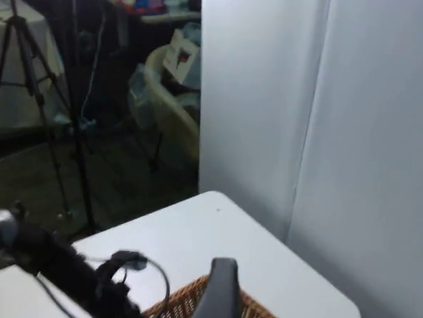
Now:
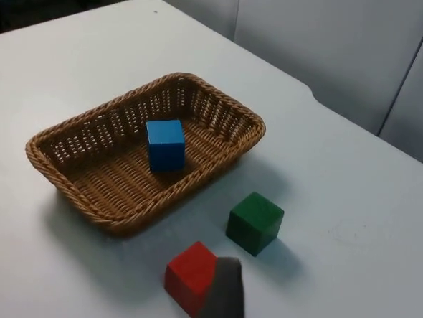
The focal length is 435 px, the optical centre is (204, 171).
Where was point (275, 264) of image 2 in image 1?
out of view
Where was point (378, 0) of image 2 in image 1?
[419, 252]
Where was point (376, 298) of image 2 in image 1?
out of view
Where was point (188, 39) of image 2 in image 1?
[246, 243]
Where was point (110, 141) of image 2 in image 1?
out of view
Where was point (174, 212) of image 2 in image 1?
out of view
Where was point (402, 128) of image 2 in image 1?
out of view
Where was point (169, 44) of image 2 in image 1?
[229, 249]
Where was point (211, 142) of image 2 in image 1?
out of view
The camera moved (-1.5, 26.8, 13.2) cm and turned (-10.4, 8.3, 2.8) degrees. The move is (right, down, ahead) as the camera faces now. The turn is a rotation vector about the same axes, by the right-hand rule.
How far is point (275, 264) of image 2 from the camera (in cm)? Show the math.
Same point in image 1: out of view, so can't triangulate
Depth ≈ 55.1 cm
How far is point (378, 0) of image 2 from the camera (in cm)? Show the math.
Same point in image 1: (419, 252)
Lens distortion: small
Without the rotation = (419, 252) rotated by (10.4, -8.3, -2.8) degrees = (344, 161)
Parallax in y = 161 - 0 = 161 px
Pixels from centre = 161 - 171 = -10 px
Depth = (focal length * move down - pixels from centre * move ahead) / parallax = (435 * 26.8 - (-10) * 13.2) / 161 = (11658 - (-132)) / 161 = 11790 / 161 = 73.2 cm
